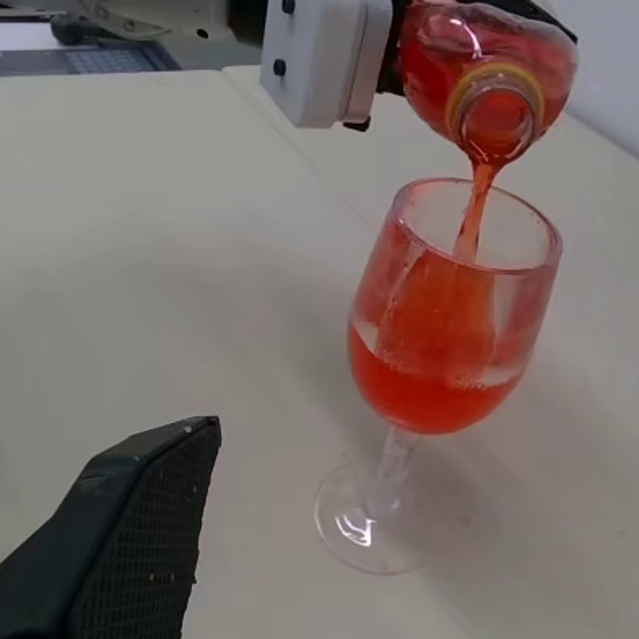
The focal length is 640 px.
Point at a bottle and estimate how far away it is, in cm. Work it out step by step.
Location: (486, 72)
Endpoints: (401, 60), (561, 109)
Span in pixels = √((561 − 401)² + (109 − 60)²) = 167 px
True span ≈ 5.6 cm
Depth = focal length × true span ÷ span in pixels = 640 × 5.6 ÷ 167 = 21.5 cm
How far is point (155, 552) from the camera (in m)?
0.076
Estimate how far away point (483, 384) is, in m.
0.225
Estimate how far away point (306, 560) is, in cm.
29.6
